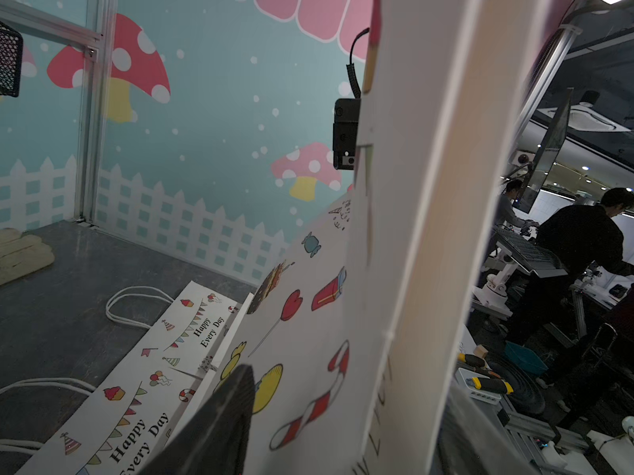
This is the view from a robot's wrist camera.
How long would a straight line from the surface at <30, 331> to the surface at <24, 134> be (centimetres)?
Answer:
~40.2 cm.
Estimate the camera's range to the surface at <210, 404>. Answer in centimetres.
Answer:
~7.7 cm.
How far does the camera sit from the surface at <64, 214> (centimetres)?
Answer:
~76.2 cm.
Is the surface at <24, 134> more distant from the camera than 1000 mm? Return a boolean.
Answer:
False
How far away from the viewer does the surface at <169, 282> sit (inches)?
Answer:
~26.8 in.
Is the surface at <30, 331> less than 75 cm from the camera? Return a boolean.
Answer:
True
